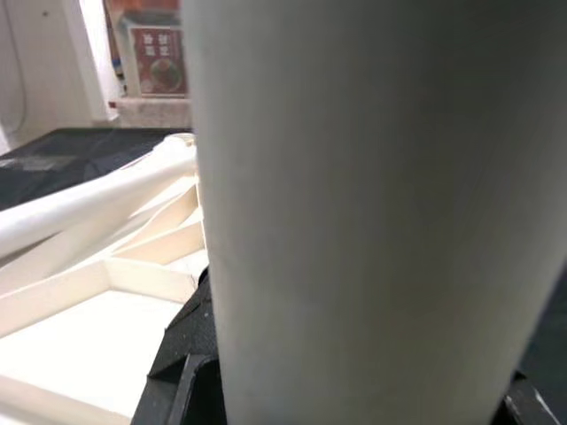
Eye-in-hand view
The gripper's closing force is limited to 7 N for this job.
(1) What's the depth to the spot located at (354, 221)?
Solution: Looks like 4.8 cm.
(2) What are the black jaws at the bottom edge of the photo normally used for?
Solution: They are normally used for gripping and holding objects.
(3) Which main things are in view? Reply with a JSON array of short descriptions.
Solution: ["large pale grey object close to the camera", "cream ribbed frame", "white rod-like part", "black gripper parts", "dark surface", "red panel with light markings in the background"]
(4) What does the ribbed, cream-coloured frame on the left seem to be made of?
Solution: It seems to be made of moulded plastic.
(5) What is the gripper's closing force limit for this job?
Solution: 7 N
